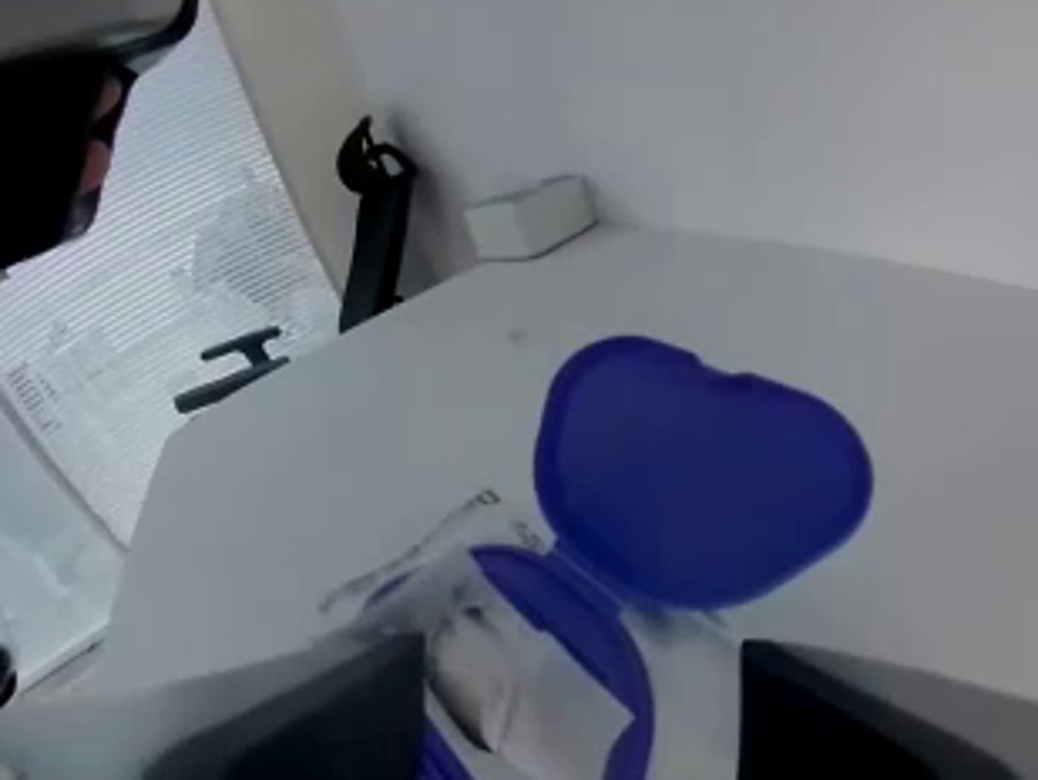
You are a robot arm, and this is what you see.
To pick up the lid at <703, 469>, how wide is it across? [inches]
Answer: I'd estimate 2.7 inches.
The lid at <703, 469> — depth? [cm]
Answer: The camera is 14.1 centimeters from the lid at <703, 469>.
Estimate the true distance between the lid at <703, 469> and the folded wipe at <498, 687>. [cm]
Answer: My estimate is 8.3 centimeters.
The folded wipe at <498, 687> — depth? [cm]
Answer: It's about 12.4 centimeters away.
